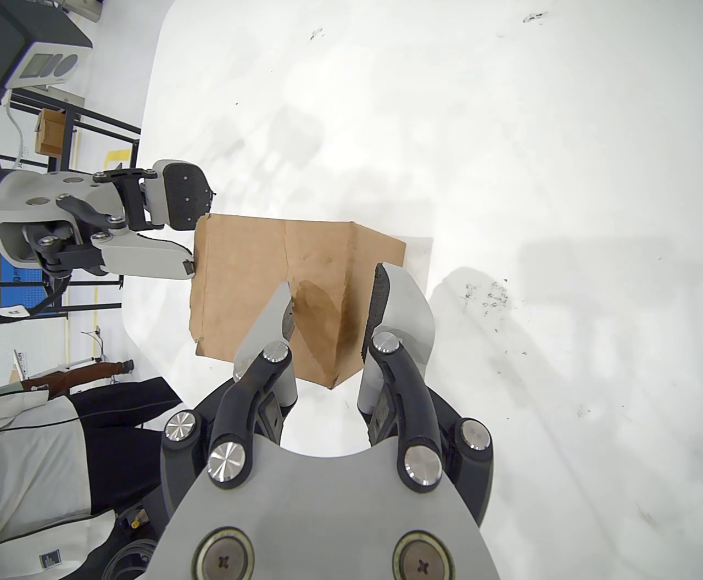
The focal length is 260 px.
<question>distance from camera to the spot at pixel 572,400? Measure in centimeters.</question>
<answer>13.1</answer>
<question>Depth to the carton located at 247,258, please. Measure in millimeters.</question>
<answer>134</answer>
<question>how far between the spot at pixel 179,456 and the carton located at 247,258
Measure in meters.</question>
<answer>0.089</answer>
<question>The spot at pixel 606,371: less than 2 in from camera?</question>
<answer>no</answer>
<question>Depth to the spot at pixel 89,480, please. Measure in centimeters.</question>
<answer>61.8</answer>
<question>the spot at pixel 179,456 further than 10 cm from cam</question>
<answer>no</answer>
